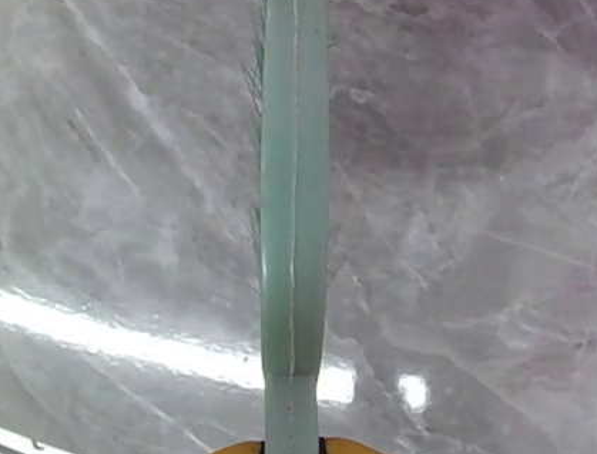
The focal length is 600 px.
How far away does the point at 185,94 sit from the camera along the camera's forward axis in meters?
0.271

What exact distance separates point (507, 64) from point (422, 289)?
0.112 meters

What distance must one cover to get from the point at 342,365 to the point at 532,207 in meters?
0.118

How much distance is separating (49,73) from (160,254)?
106 mm

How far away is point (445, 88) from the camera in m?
0.263

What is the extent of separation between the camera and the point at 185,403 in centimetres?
30.0

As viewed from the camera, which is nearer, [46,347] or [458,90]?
[458,90]

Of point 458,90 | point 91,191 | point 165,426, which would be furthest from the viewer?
point 165,426

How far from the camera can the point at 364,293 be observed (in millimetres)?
282

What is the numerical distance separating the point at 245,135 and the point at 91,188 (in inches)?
3.19

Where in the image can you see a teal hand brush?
(294,157)

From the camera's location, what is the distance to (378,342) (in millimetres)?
286

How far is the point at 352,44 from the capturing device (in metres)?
0.262

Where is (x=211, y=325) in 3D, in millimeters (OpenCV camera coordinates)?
(-42, 48, 290)

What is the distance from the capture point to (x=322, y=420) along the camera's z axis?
29.6cm

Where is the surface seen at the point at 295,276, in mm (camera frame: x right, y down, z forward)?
(0, 7, 82)

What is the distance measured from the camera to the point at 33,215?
28.8 cm

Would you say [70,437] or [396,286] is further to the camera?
[70,437]
